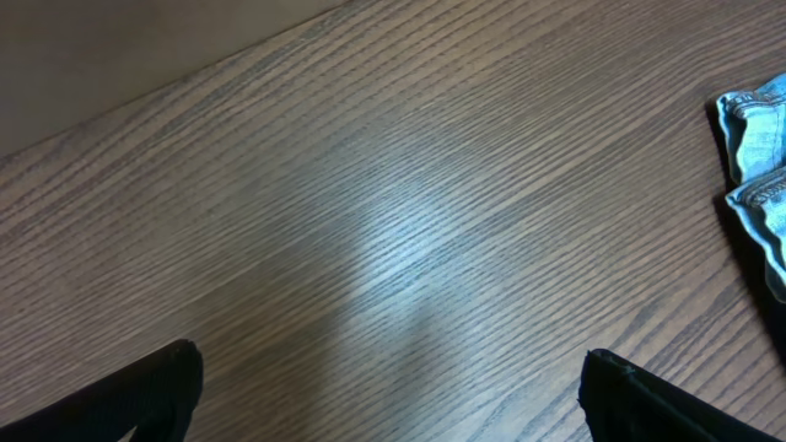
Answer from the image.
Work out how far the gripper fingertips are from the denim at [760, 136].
29.0 centimeters

